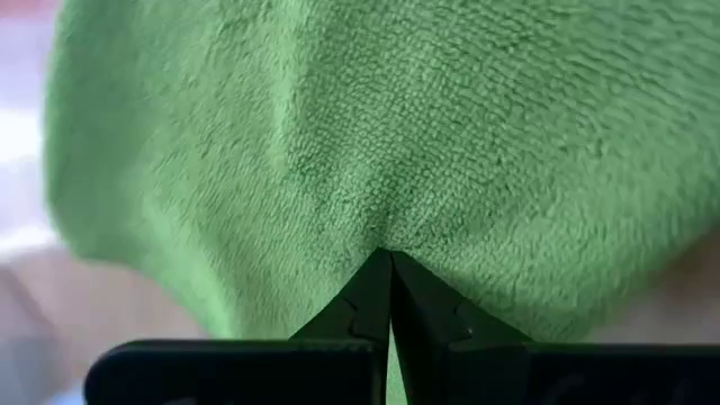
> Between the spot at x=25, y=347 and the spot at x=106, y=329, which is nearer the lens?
The spot at x=106, y=329.
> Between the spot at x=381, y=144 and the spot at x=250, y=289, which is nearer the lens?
The spot at x=381, y=144.
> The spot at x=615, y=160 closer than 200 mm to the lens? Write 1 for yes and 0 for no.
1
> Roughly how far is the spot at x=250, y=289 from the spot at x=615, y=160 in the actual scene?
117 mm.
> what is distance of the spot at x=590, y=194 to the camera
80 mm.
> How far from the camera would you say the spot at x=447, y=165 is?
92 mm.
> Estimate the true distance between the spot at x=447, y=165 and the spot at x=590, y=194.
32 mm.
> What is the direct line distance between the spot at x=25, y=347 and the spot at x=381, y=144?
290 mm.
